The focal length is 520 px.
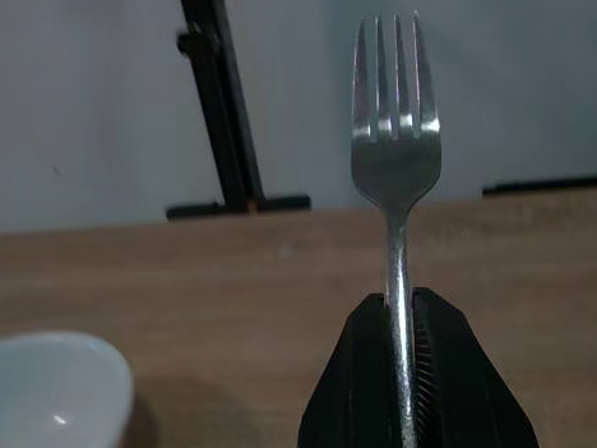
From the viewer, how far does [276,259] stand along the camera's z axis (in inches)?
15.93

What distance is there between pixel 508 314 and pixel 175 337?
20.4 cm

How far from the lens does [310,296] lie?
0.347 metres

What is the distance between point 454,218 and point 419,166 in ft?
1.026

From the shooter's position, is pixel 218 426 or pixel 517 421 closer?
pixel 517 421

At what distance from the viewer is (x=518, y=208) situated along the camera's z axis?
41.1 centimetres

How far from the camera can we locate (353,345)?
8.1cm

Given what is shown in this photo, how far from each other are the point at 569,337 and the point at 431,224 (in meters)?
0.166

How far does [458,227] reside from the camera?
1.310 ft

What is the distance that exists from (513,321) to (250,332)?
15.7 centimetres

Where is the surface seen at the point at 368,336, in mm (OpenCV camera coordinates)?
(11, 18, 83)

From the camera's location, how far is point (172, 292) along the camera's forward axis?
0.384 meters

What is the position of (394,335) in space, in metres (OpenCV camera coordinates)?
(0.017, 0.019, 0.089)

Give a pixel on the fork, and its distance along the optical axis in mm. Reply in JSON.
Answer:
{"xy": [394, 158], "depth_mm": 120}

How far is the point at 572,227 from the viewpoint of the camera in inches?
14.54

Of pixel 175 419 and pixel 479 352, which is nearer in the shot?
pixel 479 352

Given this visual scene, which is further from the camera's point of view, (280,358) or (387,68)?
(280,358)

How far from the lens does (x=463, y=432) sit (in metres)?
0.064
